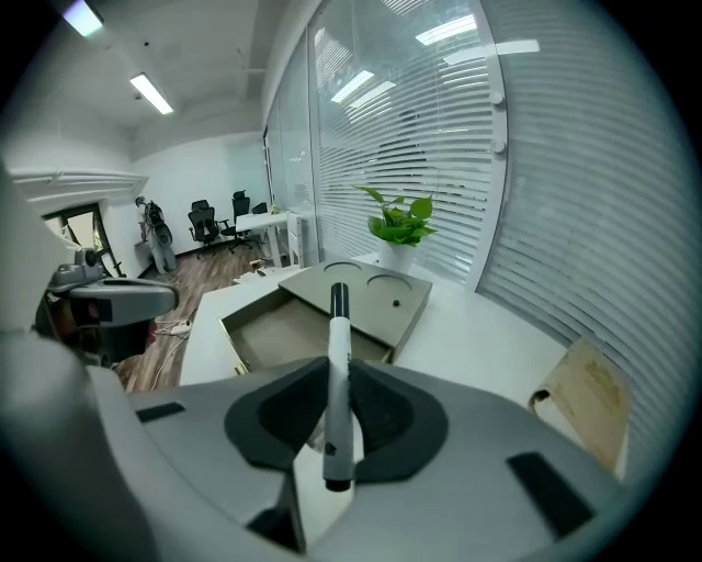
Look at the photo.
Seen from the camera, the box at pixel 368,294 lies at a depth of 0.27 m.
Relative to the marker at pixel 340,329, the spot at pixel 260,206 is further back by 1.77 m.
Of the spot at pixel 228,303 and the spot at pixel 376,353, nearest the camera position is the spot at pixel 376,353.
